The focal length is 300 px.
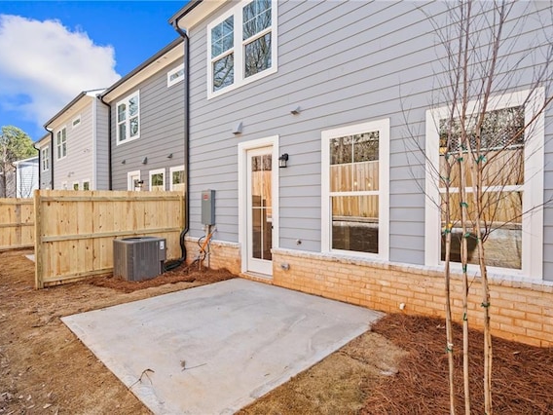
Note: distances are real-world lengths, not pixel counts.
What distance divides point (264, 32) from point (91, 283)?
5.58m

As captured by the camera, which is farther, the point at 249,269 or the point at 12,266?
the point at 12,266

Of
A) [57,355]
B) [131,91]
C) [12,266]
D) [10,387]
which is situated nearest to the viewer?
[10,387]

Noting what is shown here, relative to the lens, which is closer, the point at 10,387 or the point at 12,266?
the point at 10,387

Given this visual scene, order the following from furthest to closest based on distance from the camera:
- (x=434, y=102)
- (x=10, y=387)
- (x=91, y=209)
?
(x=91, y=209) > (x=434, y=102) > (x=10, y=387)

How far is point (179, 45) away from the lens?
25.9 ft

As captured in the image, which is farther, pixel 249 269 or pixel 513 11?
pixel 249 269

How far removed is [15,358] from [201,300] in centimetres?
214

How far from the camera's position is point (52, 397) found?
220cm

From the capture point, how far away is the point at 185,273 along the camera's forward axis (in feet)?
20.4

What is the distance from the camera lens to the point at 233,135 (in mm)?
6023

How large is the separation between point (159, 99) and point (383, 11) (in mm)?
7111

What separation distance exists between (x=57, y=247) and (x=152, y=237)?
173 centimetres

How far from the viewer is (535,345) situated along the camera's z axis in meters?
2.97

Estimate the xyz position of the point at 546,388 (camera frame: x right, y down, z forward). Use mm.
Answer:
(1999, 1339, 2315)

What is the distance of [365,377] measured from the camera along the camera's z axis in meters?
2.46

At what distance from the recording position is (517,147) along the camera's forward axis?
3.02 meters

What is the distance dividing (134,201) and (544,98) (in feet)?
22.0

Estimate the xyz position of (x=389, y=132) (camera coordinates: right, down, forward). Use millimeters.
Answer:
(1428, -942, 3878)

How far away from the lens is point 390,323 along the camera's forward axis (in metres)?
3.51

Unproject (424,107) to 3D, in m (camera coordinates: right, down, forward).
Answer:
(1.73, -1.17, 3.61)

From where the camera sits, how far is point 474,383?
2348 mm

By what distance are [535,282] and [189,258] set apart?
20.0ft
